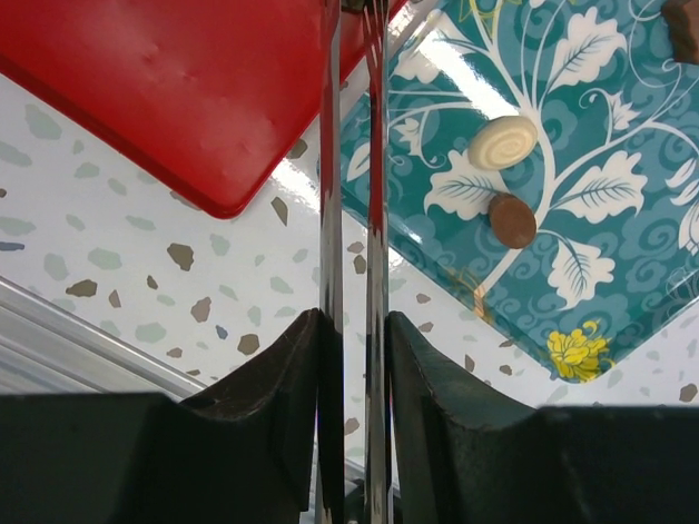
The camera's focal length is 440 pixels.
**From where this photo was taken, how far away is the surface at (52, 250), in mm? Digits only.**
268

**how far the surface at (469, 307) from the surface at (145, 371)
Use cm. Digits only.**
23.0

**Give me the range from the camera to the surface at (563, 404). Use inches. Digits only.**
1.3

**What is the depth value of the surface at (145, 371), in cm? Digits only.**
31.0

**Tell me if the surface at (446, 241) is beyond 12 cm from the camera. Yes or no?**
Yes.

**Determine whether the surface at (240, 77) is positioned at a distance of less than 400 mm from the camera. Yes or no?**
Yes.

